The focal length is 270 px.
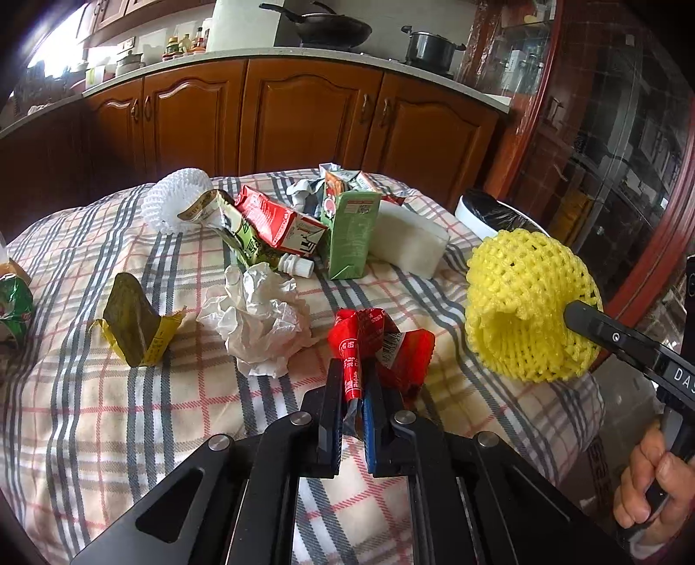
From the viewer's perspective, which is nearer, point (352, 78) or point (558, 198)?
point (352, 78)

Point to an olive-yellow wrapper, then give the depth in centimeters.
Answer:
[135, 326], 12.0 centimeters

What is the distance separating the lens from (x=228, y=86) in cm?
65.4

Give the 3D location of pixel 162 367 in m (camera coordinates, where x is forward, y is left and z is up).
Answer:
(0.149, 0.129, -0.048)

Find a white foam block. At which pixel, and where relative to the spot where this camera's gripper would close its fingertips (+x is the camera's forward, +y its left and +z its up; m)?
(408,244), offset (0.134, -0.058, 0.089)

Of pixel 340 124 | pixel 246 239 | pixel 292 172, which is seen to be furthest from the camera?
pixel 340 124

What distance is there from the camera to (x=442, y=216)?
37.7 cm

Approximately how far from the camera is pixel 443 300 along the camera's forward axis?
249 millimetres

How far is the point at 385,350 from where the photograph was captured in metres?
0.140

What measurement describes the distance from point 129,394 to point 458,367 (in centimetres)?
24.1

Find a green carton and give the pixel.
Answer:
(350, 235)

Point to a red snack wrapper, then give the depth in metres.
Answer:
[382,343], 0.141 metres

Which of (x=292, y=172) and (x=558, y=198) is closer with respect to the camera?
(x=292, y=172)

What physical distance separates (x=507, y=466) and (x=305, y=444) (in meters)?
0.059

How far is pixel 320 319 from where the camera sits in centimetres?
21.5

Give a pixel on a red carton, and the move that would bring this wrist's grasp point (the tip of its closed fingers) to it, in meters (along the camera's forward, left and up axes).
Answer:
(278, 224), offset (0.085, 0.060, 0.096)

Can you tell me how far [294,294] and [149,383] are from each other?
119 mm

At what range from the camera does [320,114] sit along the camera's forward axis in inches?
30.22

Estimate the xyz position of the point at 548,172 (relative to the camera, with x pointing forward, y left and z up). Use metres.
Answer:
(0.737, -0.738, 0.470)

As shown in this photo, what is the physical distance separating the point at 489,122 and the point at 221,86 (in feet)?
3.200

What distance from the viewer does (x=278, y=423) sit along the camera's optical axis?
7.6 cm

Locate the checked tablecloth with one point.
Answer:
[109, 413]

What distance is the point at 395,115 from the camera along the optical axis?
2.536ft
